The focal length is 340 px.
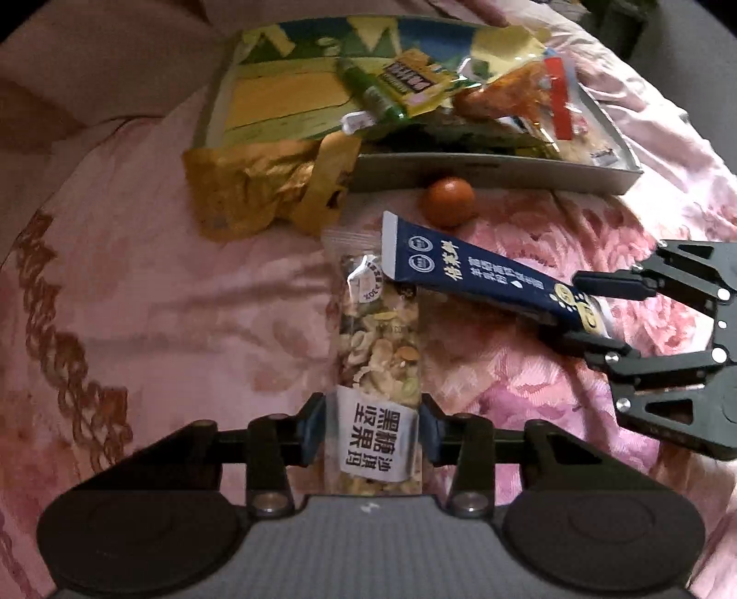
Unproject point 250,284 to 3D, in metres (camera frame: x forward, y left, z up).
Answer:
(0.180, 0.066, 0.020)

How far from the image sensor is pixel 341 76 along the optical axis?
252mm

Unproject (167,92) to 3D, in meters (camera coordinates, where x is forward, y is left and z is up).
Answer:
(0.262, 0.224, 0.249)

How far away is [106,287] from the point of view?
0.557ft

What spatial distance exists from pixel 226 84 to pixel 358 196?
0.613 ft

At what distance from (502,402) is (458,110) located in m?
0.221

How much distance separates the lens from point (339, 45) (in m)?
0.277

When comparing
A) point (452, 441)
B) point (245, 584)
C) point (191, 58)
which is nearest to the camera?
point (245, 584)

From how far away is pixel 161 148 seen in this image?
224 mm

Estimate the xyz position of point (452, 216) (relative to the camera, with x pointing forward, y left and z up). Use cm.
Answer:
(19.9, -4.9, 6.3)

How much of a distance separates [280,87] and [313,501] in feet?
1.065

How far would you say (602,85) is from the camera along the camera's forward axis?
0.263 metres

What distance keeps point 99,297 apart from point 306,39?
0.324m

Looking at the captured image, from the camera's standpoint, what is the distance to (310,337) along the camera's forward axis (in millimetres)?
175

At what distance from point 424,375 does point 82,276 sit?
0.762ft

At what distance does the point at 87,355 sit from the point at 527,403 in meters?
0.258

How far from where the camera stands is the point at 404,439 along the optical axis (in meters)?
0.126

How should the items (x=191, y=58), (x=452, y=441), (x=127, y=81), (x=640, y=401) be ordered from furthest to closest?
(x=191, y=58) > (x=127, y=81) > (x=640, y=401) > (x=452, y=441)

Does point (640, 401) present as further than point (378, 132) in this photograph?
No

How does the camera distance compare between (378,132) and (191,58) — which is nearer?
(378,132)

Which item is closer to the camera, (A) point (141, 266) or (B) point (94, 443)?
(B) point (94, 443)

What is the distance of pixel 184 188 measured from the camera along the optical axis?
20.8cm

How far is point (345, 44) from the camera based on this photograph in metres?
0.277
